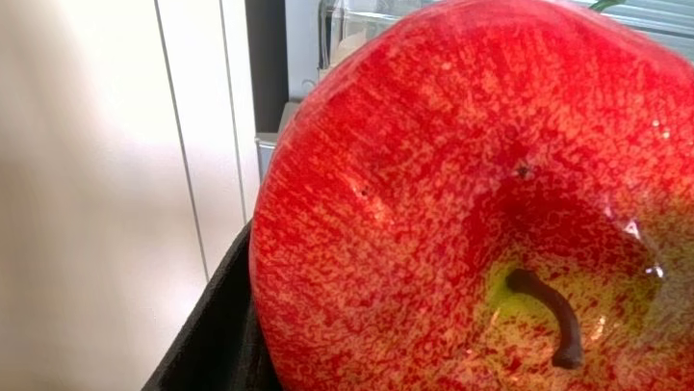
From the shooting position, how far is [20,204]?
682 mm

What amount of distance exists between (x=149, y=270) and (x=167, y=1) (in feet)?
1.072

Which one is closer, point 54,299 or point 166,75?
point 166,75

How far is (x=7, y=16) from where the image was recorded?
53.8 centimetres

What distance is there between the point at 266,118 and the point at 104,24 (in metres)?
0.142

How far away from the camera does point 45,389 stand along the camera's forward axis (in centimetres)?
93.7

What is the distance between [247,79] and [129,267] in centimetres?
30.0

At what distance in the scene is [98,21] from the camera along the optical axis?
0.528 m

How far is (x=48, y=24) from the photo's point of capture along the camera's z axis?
537mm

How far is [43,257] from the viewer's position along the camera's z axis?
735 mm

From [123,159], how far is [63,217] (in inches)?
4.72

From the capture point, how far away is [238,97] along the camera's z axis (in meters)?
0.554

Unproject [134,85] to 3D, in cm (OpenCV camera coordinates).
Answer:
(-17.6, -9.2, 56.1)

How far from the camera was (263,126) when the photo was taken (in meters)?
0.578

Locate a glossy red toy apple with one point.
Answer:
[503, 243]

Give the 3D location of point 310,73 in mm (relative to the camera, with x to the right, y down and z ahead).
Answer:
(-26, -95, 502)

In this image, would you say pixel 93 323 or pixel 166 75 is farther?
pixel 93 323
